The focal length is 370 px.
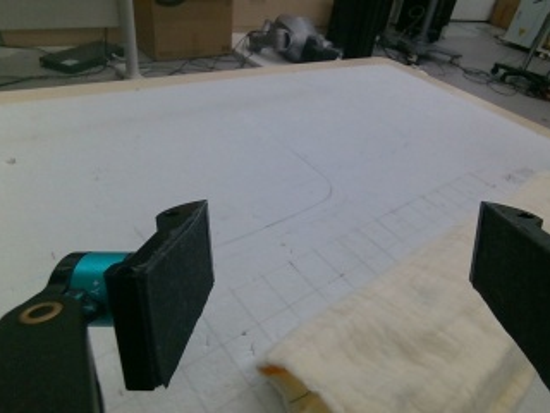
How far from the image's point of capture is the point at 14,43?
2.09m

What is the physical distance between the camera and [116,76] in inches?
77.35

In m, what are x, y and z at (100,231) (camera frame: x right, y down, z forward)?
(-0.099, 0.014, 0.221)

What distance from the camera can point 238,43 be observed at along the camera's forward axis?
257.2cm

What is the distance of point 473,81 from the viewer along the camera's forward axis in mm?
2799

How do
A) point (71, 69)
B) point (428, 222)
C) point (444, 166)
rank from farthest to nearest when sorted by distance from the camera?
point (71, 69) → point (444, 166) → point (428, 222)

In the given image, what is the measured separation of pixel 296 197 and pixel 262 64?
2.24 m

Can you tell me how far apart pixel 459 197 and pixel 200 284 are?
0.27 m

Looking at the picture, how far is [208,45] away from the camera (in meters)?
2.38

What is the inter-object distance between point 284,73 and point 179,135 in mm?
223

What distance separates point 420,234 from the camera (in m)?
0.25

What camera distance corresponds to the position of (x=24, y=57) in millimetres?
2023

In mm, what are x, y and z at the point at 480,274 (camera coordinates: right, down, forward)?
(55, 18, 95)

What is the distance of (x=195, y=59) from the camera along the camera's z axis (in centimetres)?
235.2

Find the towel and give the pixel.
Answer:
(421, 317)

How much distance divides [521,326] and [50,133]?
325 millimetres

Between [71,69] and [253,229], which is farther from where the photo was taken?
[71,69]

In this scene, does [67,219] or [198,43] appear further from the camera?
[198,43]
